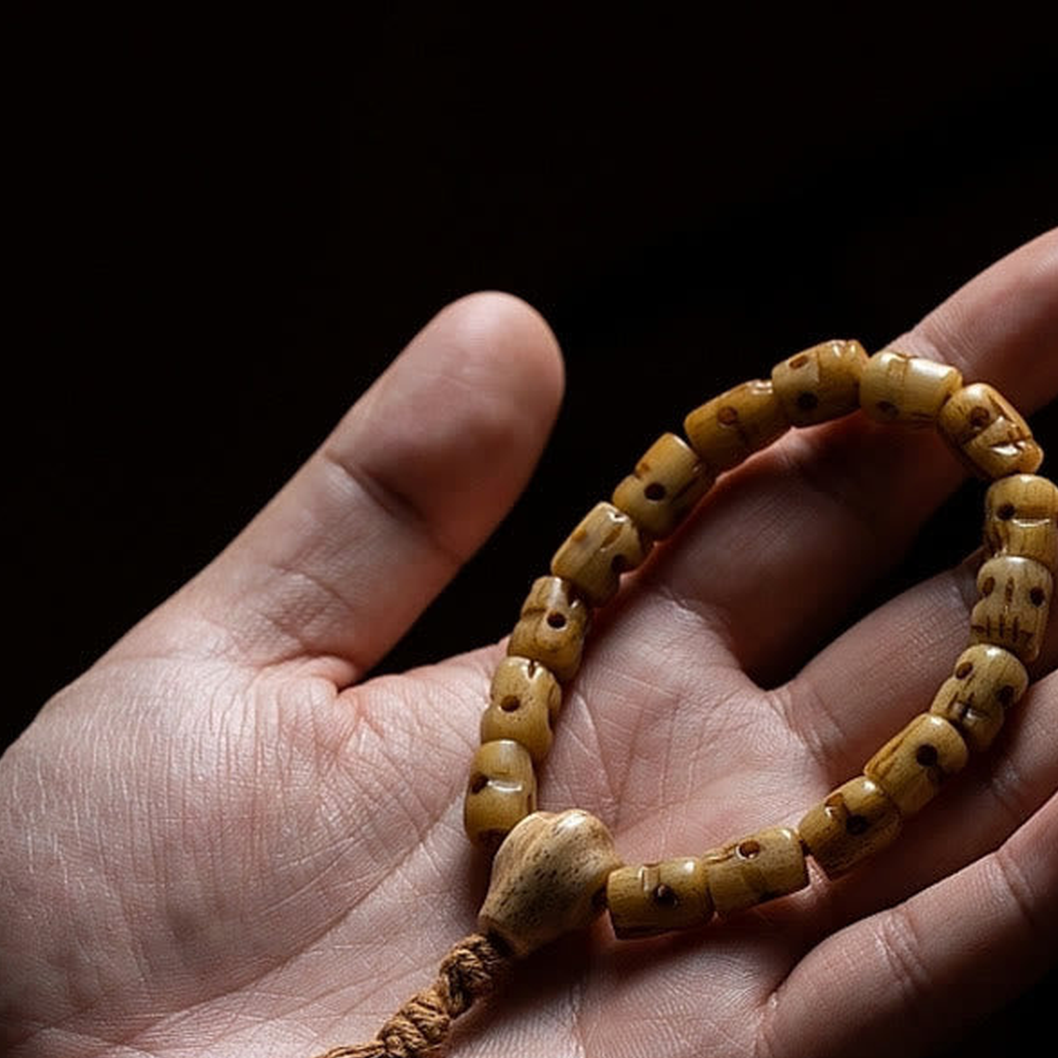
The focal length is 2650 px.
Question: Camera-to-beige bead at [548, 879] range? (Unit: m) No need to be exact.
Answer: around 0.30 m

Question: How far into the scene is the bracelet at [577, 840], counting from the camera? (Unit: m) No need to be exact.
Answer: around 0.30 m

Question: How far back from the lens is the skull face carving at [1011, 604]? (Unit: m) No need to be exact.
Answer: around 0.31 m

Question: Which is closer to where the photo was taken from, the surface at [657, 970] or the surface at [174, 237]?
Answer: the surface at [657, 970]

